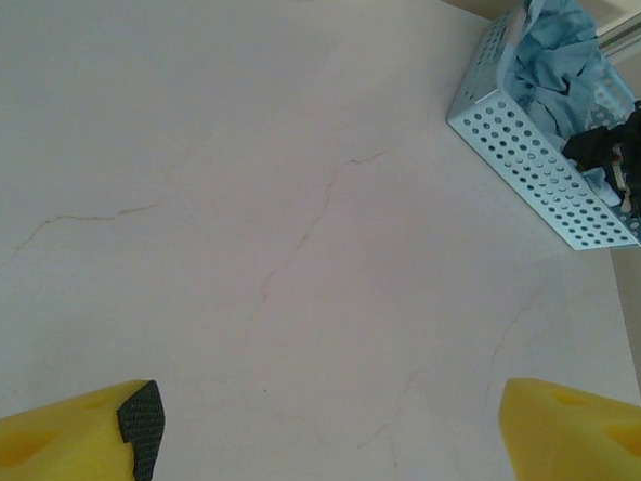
The spot at (39, 161) and the basket @ (528, 167) are 0.47 m apart.
The camera sees the basket @ (528, 167) at a depth of 0.48 m.
The distance from the camera to the spot at (39, 161) is 0.28 m.
In camera coordinates, the spot at (596, 244) has a depth of 0.53 m.
